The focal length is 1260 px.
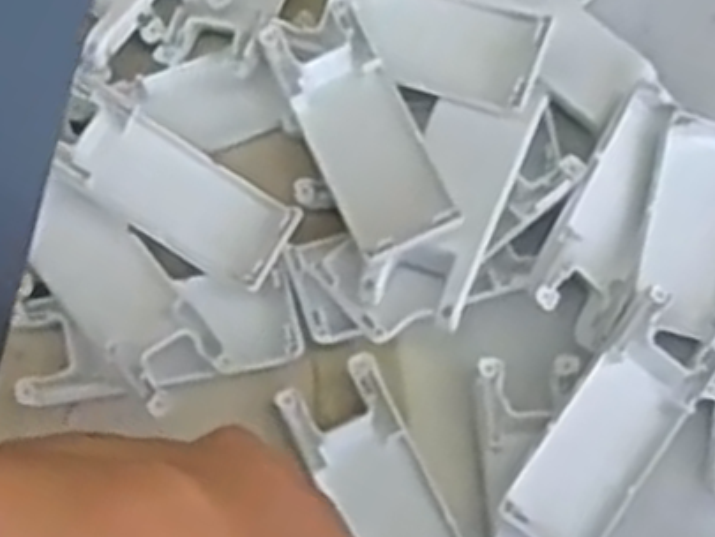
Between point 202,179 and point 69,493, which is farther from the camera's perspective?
point 202,179

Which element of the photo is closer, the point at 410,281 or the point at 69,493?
the point at 69,493

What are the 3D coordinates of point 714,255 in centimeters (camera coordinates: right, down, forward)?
(13.5, -0.5, 49.9)

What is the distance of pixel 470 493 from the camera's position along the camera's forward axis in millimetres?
463

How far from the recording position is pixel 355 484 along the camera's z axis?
0.450m

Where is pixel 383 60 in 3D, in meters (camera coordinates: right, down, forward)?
(0.010, -0.079, 0.485)

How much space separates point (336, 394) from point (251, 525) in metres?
0.271

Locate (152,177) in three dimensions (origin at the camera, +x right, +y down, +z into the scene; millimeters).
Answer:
(-76, -34, 466)

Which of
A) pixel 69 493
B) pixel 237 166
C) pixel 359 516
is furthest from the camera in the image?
pixel 237 166

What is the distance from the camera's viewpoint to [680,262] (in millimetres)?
496

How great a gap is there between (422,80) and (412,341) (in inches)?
3.89

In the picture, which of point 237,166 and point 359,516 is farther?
point 237,166

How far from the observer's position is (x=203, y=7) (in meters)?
0.502

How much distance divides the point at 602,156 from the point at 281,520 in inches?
12.62

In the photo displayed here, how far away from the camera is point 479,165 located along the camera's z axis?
48.0 centimetres

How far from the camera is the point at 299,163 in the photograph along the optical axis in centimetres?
49.0

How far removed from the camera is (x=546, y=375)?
0.476m

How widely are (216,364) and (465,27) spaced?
0.159m

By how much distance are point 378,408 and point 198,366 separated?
0.221 ft

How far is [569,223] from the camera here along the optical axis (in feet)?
1.576

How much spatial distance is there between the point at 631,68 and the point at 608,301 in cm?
9.7

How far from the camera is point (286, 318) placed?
1.525 feet

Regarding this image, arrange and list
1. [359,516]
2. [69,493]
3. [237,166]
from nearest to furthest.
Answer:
1. [69,493]
2. [359,516]
3. [237,166]
